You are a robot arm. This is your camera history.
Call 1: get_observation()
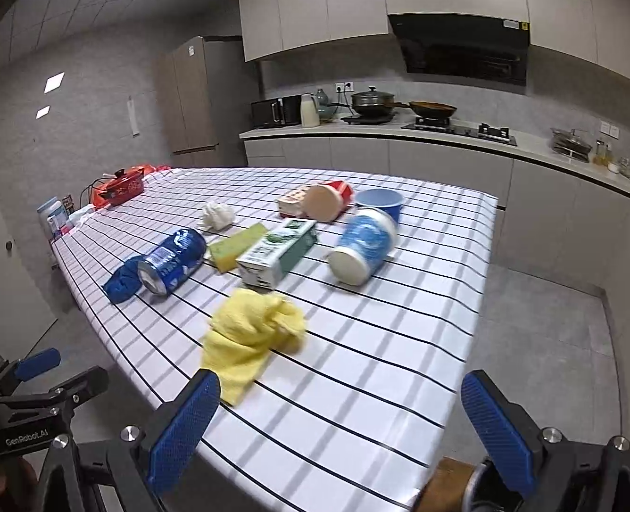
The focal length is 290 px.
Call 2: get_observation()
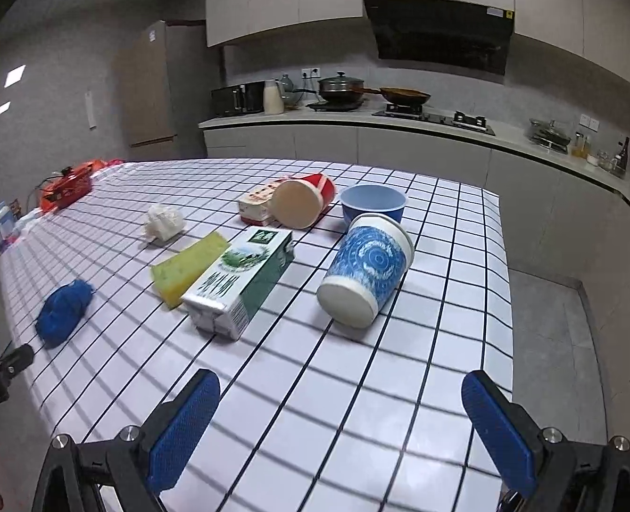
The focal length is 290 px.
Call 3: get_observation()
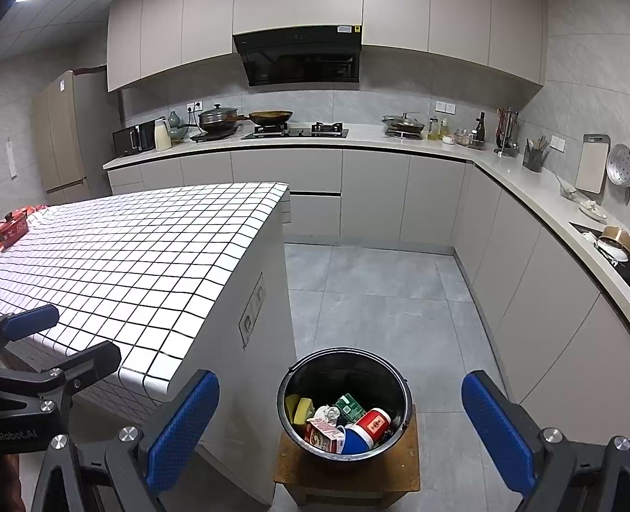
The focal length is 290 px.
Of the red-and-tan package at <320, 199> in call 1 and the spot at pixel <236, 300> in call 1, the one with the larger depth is the red-and-tan package at <320, 199> in call 1.
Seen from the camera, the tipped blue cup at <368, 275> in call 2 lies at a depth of 222mm.
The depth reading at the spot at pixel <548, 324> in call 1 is 1170mm.
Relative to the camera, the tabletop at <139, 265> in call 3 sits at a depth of 489mm.
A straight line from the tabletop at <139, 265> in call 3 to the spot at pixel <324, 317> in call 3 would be 1179mm long.
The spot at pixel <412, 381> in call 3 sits 1173mm from the camera.
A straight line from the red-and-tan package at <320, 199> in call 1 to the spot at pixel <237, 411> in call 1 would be 361mm long.
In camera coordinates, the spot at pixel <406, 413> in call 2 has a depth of 173mm.
